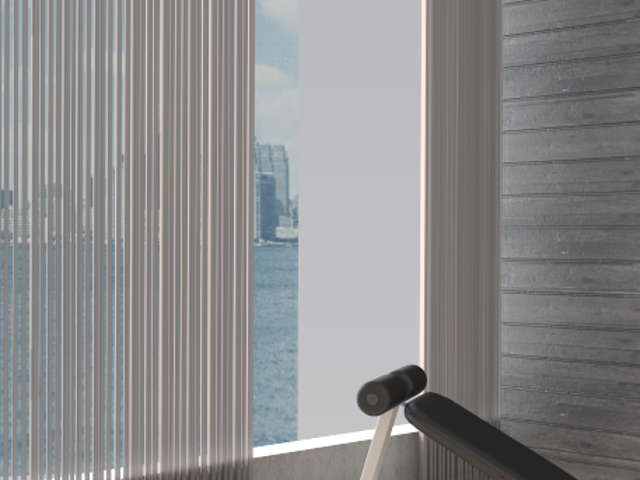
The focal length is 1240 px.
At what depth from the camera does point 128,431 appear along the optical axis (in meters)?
4.25

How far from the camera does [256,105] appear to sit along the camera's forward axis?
113 ft

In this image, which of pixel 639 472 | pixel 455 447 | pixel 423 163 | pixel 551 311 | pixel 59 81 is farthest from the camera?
pixel 423 163

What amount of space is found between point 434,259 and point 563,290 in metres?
0.79

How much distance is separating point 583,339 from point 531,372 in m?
0.28

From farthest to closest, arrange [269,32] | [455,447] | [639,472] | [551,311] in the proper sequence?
[269,32], [551,311], [639,472], [455,447]

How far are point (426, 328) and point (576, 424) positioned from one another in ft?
2.92

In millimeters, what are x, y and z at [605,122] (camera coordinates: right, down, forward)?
(1055, -436, 4518)

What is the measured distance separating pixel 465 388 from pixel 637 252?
51.0 inches

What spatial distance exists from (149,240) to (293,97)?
30.5 meters

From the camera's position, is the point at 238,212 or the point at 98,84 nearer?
the point at 98,84

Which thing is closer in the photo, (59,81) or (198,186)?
(59,81)

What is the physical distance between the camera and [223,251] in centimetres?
456

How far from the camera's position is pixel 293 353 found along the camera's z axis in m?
34.5

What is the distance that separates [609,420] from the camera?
14.7 ft

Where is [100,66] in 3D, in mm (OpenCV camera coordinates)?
(-719, -573, 4225)

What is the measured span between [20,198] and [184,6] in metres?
29.4

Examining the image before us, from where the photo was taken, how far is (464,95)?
542 cm

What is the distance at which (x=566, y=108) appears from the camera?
465 cm

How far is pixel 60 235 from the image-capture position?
13.4 ft

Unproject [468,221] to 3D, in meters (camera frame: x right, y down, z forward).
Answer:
(0.65, -0.08, 5.44)

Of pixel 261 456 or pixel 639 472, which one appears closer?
pixel 639 472

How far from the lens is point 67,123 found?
4.10 m
